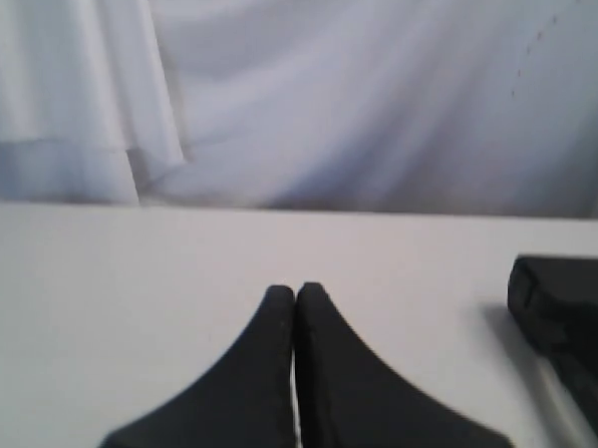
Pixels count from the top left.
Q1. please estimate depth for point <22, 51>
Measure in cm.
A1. Its depth is about 73.3 cm.

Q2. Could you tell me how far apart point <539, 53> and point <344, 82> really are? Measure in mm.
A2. Approximately 297 mm.

